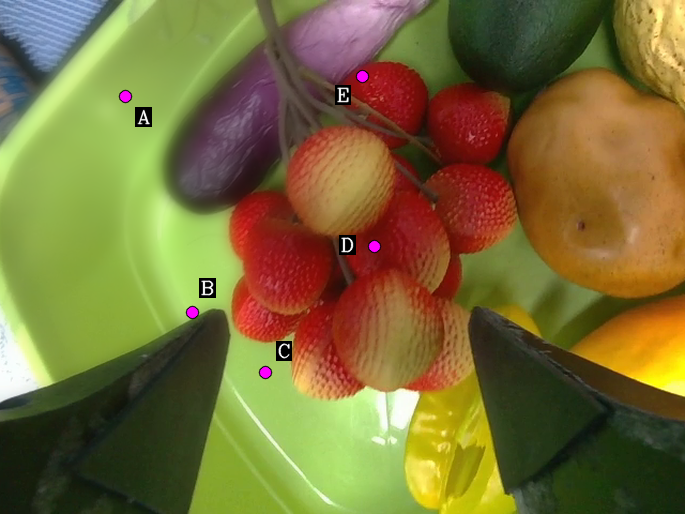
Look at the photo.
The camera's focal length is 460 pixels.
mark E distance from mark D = 3.1 inches
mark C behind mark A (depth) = 2.3 inches
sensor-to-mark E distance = 7.6 inches
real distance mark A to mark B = 4.7 inches
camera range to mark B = 10.3 inches
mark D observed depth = 6.2 inches
